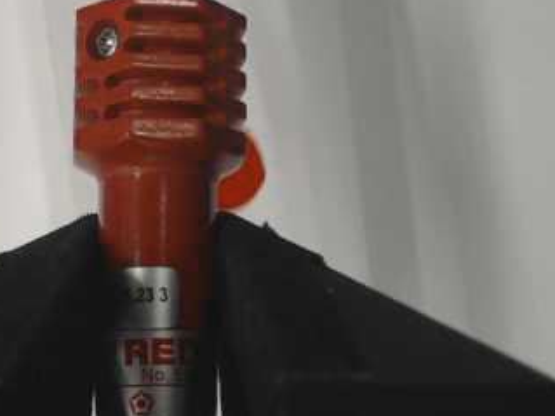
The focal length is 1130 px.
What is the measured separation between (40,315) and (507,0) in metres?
0.158

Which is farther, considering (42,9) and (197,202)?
(42,9)

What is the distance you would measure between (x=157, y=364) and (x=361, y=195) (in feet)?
0.333

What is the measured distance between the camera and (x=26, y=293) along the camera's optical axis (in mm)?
108

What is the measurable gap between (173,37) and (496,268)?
11.8 cm

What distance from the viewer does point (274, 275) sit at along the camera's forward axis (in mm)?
118

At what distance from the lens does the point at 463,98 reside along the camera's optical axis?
0.236 meters

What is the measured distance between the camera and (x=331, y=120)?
0.750 feet

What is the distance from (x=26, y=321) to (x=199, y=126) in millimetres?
53

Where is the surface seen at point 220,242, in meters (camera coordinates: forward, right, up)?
(0.144, -0.007, -0.004)

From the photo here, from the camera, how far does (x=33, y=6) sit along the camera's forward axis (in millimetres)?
224

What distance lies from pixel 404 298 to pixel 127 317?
10.7cm

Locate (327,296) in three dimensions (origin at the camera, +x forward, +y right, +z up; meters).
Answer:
(0.110, 0.005, -0.009)

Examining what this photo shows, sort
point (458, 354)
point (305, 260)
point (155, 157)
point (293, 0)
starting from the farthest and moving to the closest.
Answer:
point (293, 0) → point (155, 157) → point (305, 260) → point (458, 354)

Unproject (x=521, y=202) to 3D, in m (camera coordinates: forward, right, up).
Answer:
(0.240, 0.050, 0.001)

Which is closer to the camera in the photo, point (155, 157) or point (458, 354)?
point (458, 354)

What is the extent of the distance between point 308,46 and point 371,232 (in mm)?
41

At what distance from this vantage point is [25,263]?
119mm

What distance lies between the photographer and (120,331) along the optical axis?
143 mm

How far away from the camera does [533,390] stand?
0.275 feet

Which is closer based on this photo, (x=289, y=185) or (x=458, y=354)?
(x=458, y=354)

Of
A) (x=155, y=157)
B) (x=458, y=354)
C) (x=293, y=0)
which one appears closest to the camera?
(x=458, y=354)

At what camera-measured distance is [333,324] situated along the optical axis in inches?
3.95
